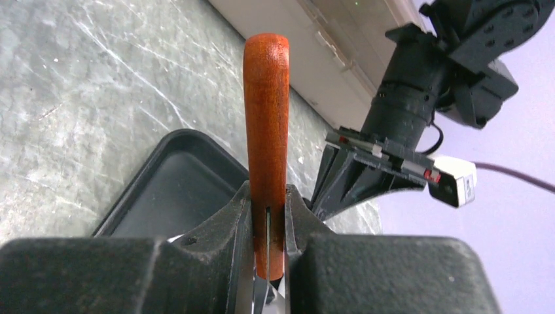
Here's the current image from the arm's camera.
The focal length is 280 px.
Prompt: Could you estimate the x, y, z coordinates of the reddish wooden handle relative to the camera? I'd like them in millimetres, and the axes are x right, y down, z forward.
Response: (-5, -33, 86)

